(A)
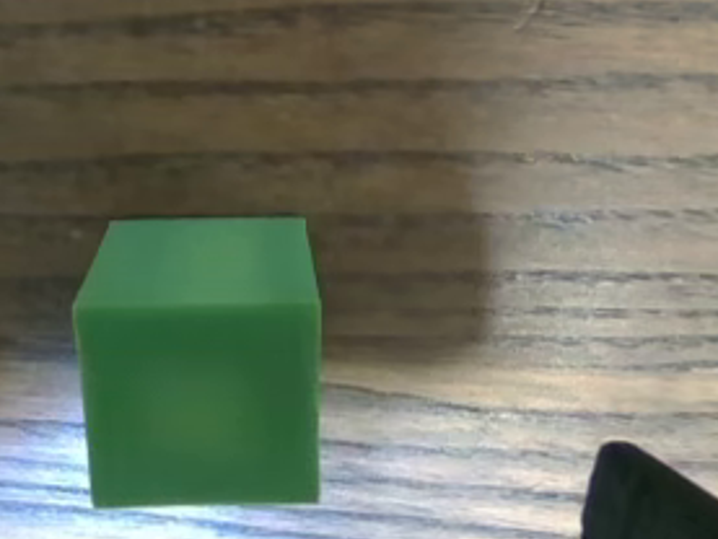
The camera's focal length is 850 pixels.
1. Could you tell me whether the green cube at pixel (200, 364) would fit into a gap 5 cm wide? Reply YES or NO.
YES.
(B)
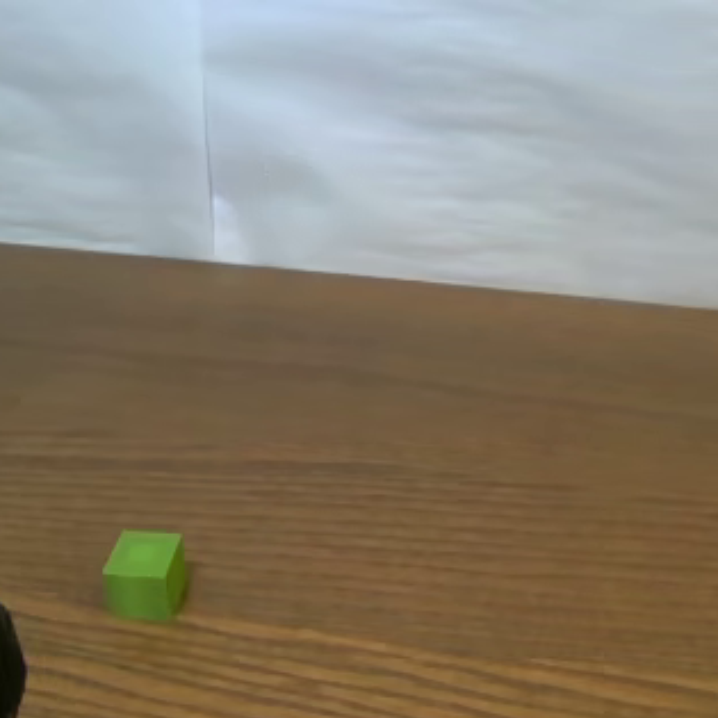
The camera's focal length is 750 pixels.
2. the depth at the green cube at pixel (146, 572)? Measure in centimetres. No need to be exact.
31 cm.
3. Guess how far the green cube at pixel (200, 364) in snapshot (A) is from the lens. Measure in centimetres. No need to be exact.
9 cm.
